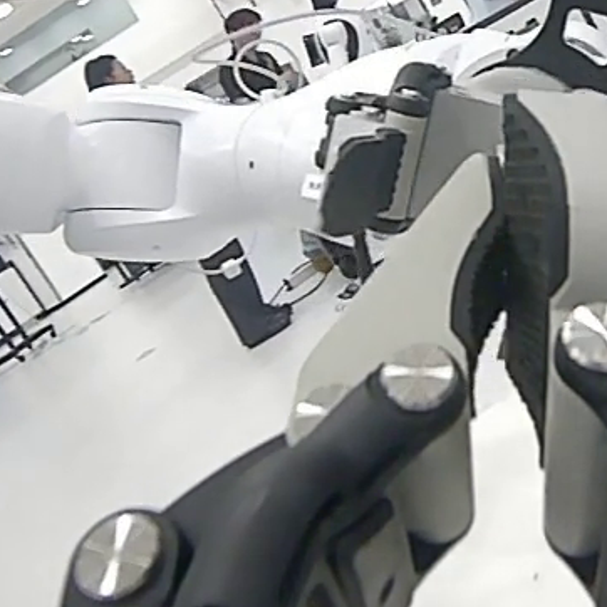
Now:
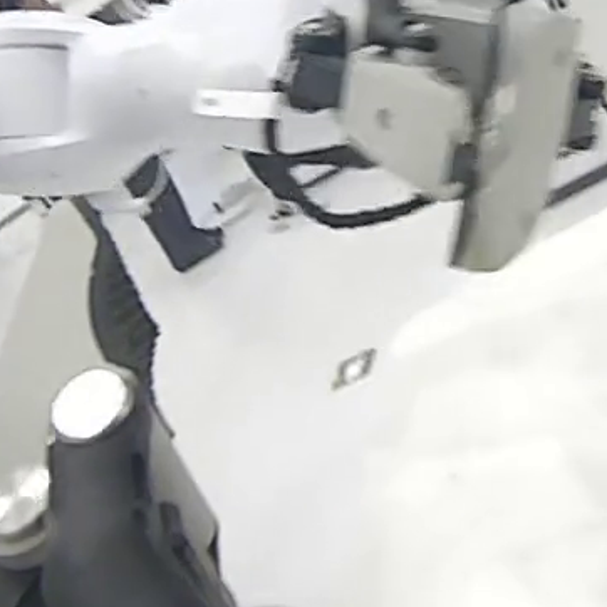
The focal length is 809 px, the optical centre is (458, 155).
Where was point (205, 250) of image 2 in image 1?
[274, 327]
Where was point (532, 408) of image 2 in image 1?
out of view
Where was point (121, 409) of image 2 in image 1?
moved
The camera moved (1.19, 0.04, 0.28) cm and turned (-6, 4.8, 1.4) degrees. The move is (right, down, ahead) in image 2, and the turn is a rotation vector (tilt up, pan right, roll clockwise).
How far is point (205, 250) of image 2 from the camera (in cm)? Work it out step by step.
Match in image 1: (274, 327)
Lens distortion: small
Without the rotation = (274, 327) rotated by (6, -4.8, -1.4) degrees = (208, 248)
Shift in x = 208 − 205 = 3 px, too small to triangulate
Depth ≈ 381.8 cm
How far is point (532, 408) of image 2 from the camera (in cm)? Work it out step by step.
Match in image 1: out of view, so can't triangulate
Depth ≈ 46.0 cm
